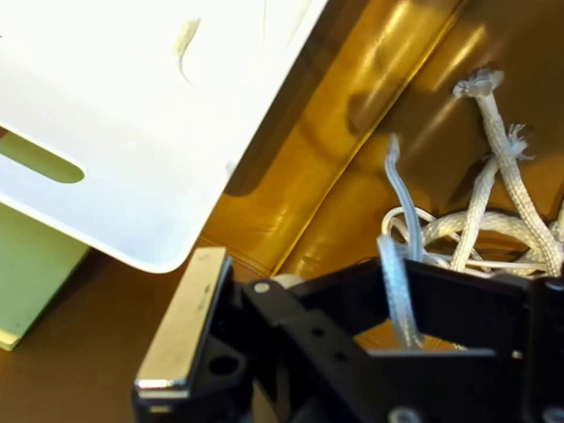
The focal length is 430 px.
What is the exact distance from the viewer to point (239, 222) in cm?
43.9

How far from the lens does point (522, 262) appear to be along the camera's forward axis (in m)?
0.418

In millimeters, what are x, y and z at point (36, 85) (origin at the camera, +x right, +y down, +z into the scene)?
(-205, -106, 372)

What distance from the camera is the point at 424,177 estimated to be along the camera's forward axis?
1.306 ft

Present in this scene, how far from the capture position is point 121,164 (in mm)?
353

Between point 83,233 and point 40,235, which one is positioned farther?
point 40,235

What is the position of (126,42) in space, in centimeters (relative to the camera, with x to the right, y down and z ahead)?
(-13.6, -14.8, 38.5)

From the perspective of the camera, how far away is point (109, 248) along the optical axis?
287 mm

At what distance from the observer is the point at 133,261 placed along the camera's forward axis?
0.947 feet

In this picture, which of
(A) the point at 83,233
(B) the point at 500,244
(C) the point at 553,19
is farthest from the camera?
(B) the point at 500,244

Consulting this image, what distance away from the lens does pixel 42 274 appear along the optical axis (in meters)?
0.321

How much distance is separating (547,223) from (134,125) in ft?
1.310

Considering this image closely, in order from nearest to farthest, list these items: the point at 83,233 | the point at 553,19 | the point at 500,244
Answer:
the point at 83,233
the point at 553,19
the point at 500,244

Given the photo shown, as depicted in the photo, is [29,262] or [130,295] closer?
[29,262]

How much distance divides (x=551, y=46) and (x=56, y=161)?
1.291ft

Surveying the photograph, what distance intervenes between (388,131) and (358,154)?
34 mm

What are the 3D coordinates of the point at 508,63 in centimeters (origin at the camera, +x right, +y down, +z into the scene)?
(18.4, -12.0, 34.2)

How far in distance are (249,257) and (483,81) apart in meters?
0.270

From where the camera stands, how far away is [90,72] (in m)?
0.401

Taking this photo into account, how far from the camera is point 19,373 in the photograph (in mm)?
310

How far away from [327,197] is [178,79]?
6.94 inches

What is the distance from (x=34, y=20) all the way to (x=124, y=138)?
0.132 m

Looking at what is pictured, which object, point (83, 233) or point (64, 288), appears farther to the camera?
point (64, 288)
